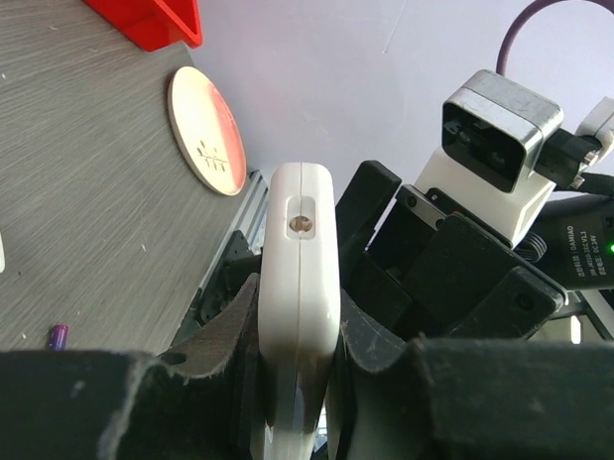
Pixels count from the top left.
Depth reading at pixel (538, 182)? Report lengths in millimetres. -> 171
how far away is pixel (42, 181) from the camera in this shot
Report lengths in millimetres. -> 323
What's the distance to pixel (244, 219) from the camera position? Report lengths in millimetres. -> 688
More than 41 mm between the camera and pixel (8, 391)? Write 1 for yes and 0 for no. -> 0
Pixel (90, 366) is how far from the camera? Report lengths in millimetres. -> 31
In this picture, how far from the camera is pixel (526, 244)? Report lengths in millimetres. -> 224
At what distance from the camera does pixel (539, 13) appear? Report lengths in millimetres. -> 609
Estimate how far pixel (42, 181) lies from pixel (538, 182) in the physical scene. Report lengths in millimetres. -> 359
